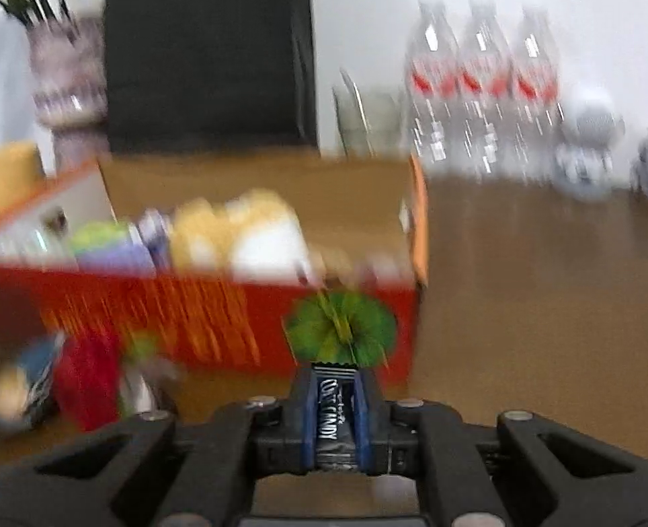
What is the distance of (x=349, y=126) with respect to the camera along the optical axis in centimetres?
62.1

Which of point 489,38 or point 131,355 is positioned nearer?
point 131,355

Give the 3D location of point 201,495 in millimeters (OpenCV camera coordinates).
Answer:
(-17, 32, 63)

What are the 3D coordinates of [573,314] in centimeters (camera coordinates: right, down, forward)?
(18.3, 3.8, 33.3)

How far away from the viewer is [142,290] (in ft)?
0.88

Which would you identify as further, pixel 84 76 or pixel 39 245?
pixel 84 76

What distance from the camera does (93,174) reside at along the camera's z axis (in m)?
0.48

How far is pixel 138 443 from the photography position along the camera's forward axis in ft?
0.26

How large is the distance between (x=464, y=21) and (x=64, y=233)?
1.718ft

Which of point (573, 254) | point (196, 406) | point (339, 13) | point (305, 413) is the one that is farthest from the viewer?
point (339, 13)

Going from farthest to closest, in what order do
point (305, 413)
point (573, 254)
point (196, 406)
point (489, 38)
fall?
point (489, 38)
point (573, 254)
point (196, 406)
point (305, 413)

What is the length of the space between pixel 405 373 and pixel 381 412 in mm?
171

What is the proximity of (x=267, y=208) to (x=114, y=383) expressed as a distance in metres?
0.19

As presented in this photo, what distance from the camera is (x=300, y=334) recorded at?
0.27m

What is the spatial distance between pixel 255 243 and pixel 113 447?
26.2 centimetres

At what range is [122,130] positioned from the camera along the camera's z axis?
59.1 centimetres

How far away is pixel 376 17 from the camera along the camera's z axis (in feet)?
1.93

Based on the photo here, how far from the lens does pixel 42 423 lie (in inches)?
9.75

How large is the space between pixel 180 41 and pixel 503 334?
0.48 m

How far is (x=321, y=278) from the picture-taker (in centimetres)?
24.9

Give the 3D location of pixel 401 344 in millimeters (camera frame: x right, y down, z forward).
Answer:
(41, 43, 259)

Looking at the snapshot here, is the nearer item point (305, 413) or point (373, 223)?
point (305, 413)

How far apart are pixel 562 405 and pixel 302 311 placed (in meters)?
0.16
